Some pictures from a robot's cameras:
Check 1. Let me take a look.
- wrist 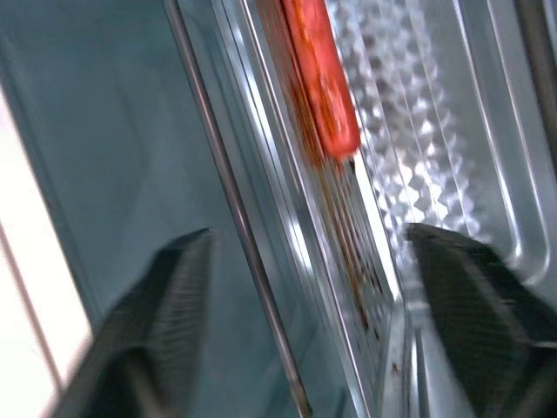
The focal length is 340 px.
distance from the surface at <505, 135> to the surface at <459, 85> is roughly 1.7 inches
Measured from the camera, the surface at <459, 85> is 8.9 inches away.
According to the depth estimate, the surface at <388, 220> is 10.5 inches from the camera.
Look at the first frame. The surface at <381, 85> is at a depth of 9.6 inches.
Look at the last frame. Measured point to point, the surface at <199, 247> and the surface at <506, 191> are 9.1 inches apart.
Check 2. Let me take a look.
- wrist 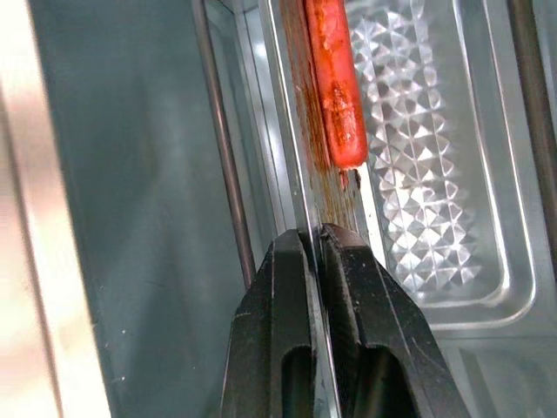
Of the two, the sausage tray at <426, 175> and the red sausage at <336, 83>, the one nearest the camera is the red sausage.
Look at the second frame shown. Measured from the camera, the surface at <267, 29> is 3.6 inches away.
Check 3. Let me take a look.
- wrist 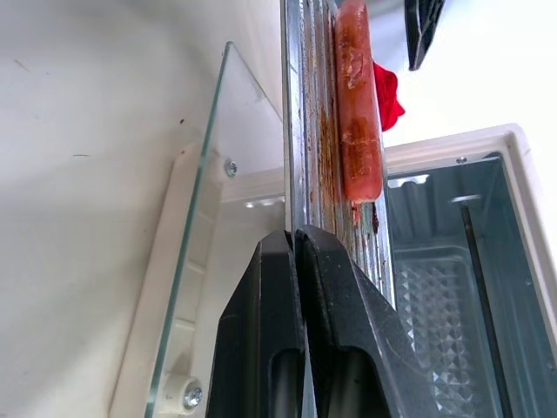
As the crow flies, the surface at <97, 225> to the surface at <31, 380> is 2.5 inches.
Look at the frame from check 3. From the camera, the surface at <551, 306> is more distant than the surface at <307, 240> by 4.8 inches.
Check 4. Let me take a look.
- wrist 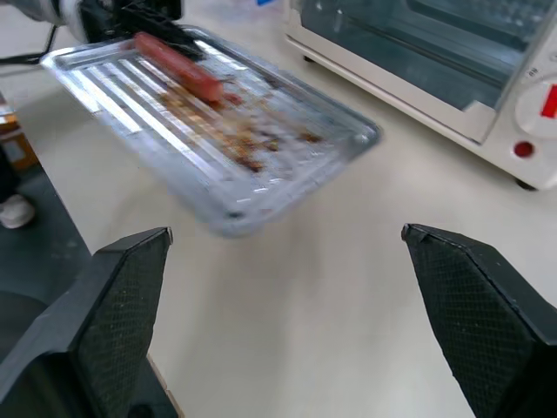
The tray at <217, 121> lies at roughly 8.5 inches from the camera.
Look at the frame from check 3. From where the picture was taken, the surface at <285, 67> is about 4.0 inches away.
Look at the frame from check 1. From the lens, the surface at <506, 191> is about 9.1 inches away.
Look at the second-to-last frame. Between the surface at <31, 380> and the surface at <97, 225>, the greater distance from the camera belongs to the surface at <97, 225>.
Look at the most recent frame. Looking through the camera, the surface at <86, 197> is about 10.7 inches away.
